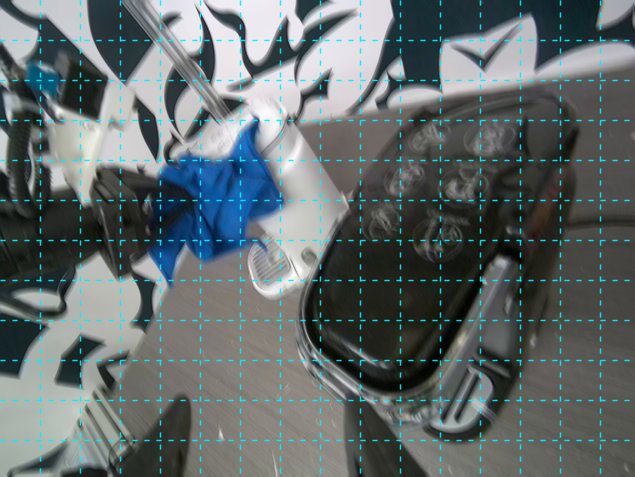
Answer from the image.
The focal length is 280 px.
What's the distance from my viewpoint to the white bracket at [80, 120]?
17.3 cm

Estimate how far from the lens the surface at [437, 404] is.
13.5 cm

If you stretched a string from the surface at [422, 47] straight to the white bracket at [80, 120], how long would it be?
52.2 cm

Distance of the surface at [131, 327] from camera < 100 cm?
yes

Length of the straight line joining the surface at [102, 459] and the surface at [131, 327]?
25.4 cm

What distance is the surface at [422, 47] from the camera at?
51.2 cm

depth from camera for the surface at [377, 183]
19.4 cm

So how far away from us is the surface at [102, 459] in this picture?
48.3 cm

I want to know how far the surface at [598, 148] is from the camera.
38.8 cm

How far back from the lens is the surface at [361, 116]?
60.7 cm

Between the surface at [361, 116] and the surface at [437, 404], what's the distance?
56.1 cm

